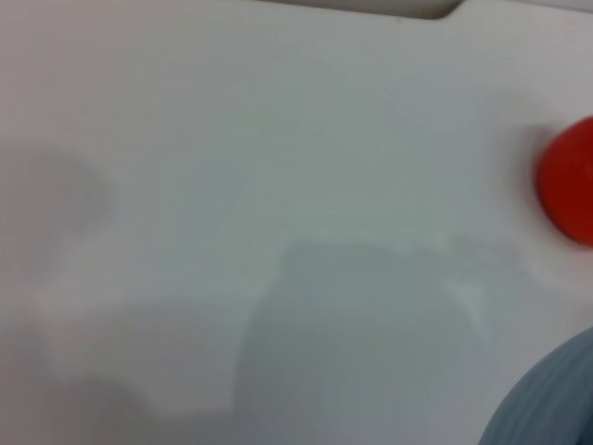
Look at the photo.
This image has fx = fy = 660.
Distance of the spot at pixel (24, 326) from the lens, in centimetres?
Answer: Approx. 23.0 cm.
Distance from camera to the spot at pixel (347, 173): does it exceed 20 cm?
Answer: Yes.
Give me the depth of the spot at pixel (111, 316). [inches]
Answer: Approx. 9.7 in.
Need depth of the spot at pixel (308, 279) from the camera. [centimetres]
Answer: Approx. 29.7 cm.
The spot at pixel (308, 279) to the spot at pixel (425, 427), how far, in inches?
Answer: Approx. 3.3 in.
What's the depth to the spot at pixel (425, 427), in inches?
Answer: Approx. 11.7 in.
